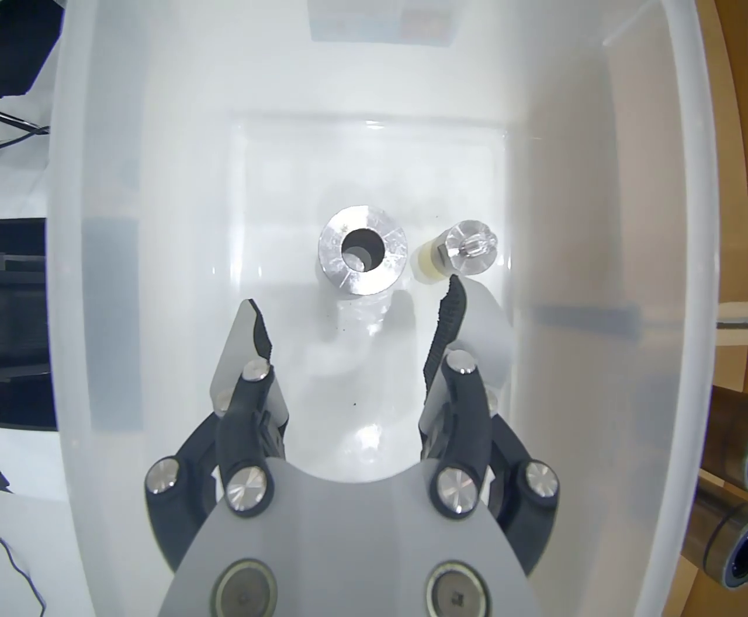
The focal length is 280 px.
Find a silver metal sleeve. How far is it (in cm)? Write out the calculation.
Location: (374, 275)
Edges: (330, 219), (394, 282)
Size in the image = sqrt((394 - 330)^2 + (282 - 219)^2) = 90 px
Actual size ≈ 3.8 cm
Depth = focal length * actual size / size in the image = 280 * 3.8 / 90 = 11.8 cm
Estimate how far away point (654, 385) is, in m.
0.09
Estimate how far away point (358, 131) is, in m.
0.17
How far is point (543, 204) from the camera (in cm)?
14.8
